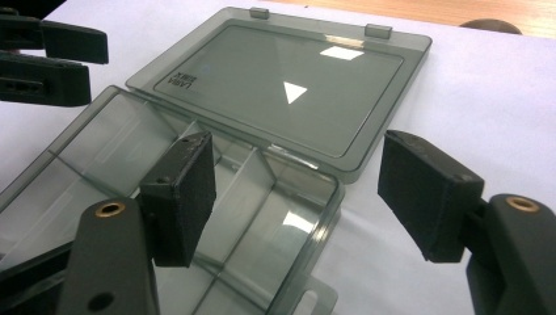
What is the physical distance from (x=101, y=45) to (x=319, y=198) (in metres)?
0.198

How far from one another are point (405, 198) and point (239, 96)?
0.178 m

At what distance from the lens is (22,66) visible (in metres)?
0.144

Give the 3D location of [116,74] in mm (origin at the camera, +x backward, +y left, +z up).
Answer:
(-303, 173, 89)

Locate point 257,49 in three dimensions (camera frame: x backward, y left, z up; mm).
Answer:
(-264, 18, 100)

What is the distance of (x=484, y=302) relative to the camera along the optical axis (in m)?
0.063

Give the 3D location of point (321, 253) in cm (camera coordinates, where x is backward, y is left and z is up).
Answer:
(-16.0, -2.5, -5.4)

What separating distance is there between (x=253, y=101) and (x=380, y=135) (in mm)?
103

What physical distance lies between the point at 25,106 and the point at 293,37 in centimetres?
30.4

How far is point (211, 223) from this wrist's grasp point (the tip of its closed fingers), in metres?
0.058

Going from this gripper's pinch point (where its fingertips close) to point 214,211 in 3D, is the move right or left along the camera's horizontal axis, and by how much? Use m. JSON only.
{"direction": "left", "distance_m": 0.040}

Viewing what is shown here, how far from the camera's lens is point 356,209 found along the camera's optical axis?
0.167 m

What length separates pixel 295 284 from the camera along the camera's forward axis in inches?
4.74

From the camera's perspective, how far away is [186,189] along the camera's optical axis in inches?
2.97

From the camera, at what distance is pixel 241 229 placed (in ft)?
0.559

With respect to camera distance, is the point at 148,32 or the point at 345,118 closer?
the point at 345,118

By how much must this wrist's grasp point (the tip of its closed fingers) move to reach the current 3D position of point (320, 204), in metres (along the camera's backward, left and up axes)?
(-0.060, -0.017, -0.022)

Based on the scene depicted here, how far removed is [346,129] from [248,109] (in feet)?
0.261

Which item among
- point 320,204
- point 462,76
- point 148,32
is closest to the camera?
point 320,204

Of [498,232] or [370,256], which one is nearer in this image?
[498,232]

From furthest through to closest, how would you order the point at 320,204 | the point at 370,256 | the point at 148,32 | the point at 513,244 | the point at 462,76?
the point at 148,32
the point at 462,76
the point at 320,204
the point at 370,256
the point at 513,244

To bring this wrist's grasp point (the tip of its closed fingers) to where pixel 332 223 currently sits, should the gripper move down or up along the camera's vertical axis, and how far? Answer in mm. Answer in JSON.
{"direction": "down", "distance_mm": 31}

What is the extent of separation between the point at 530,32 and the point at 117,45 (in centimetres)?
40.7

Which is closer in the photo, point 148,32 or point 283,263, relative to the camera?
point 283,263

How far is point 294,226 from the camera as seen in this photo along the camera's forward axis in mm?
170

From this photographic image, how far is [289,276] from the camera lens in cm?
11.7

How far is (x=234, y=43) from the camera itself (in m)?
0.276
